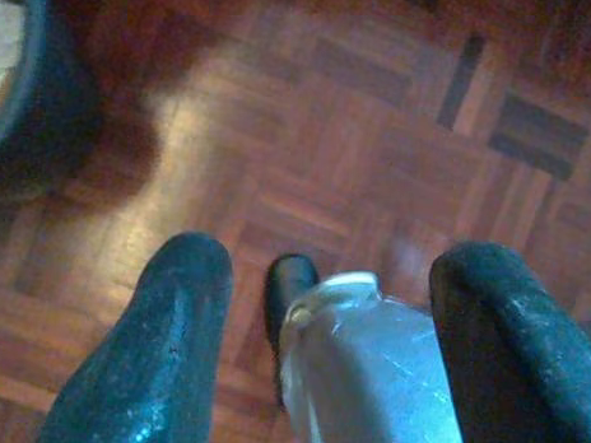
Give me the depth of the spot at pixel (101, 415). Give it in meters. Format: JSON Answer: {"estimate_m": 0.05}
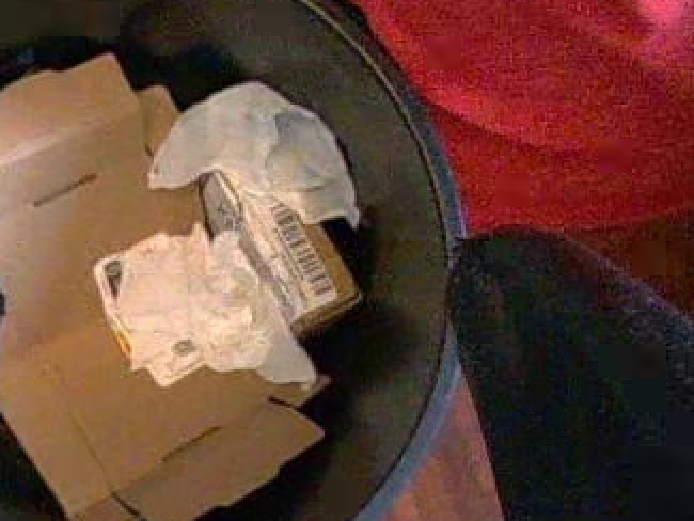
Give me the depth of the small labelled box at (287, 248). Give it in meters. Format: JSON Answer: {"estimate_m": 0.47}
